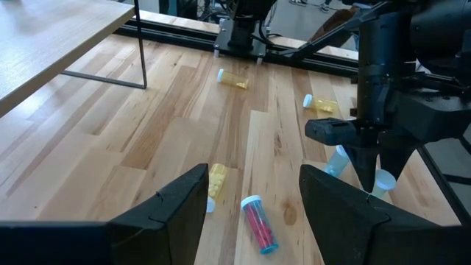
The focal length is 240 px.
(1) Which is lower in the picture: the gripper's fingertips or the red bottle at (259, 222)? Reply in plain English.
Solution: The red bottle at (259, 222) is lower in the picture.
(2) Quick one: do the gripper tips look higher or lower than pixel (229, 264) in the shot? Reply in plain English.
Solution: The gripper tips are higher in the shot.
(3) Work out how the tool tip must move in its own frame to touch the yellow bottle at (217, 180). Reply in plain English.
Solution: 3.7 cm left, 11.4 cm down and 18.6 cm forward from the fingertips.
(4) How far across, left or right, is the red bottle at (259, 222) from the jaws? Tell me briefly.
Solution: About 1.5 cm right.
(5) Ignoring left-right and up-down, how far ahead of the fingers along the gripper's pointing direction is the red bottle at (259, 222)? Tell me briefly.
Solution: 12.6 cm.
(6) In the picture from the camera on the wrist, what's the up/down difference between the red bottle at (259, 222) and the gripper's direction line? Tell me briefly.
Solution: The red bottle at (259, 222) is 13.3 cm down.
